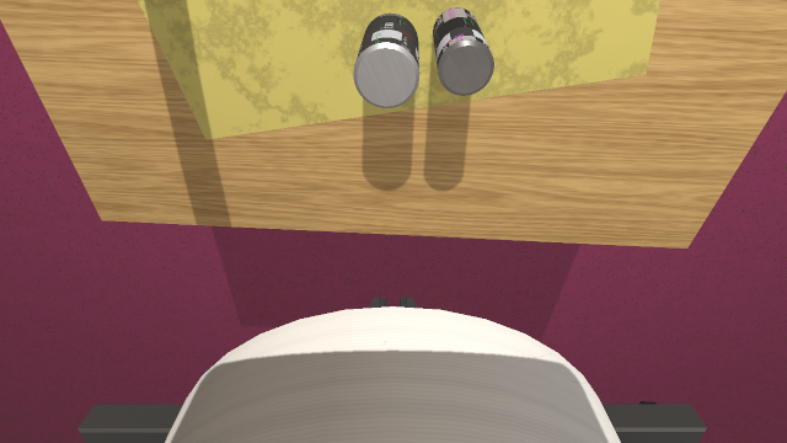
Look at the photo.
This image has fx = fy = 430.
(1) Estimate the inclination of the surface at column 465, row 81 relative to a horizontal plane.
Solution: Approx. 0°.
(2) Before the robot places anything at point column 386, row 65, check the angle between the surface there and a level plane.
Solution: Approx. 0°.
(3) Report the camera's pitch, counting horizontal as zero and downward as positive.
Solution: Approx. 51°.
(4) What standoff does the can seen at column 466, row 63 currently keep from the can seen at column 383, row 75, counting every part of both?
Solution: Approx. 18 mm.
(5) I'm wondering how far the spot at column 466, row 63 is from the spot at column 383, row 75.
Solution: Approx. 82 mm.
